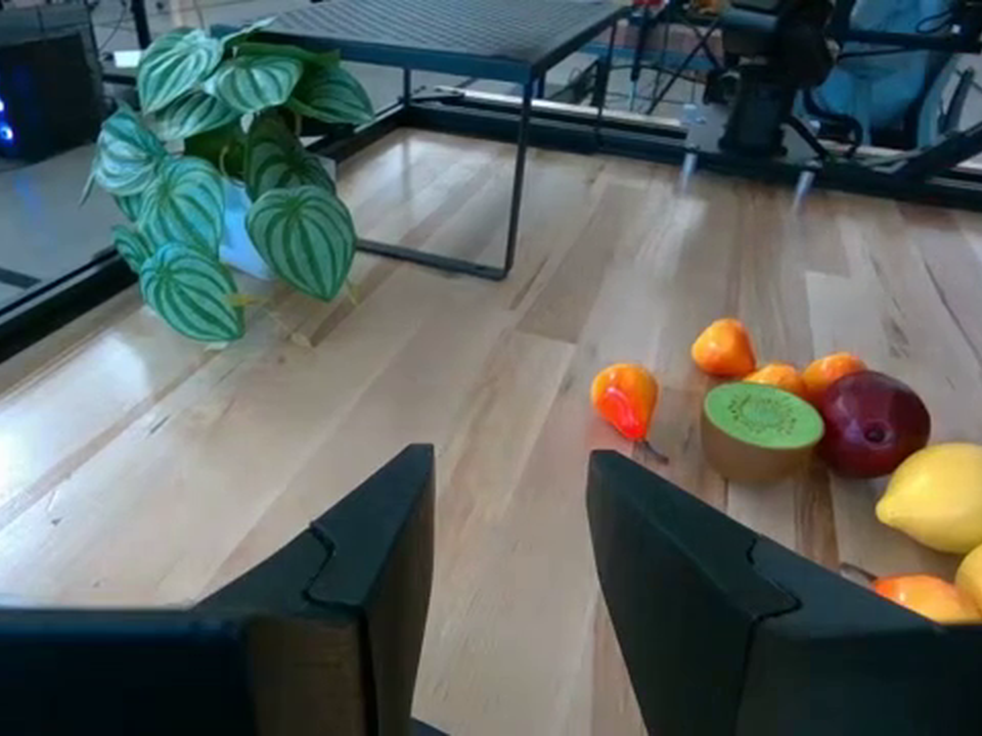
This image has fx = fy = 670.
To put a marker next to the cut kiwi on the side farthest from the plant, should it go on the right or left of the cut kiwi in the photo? right
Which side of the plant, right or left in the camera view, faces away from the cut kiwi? left
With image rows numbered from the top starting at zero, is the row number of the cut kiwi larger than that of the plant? yes
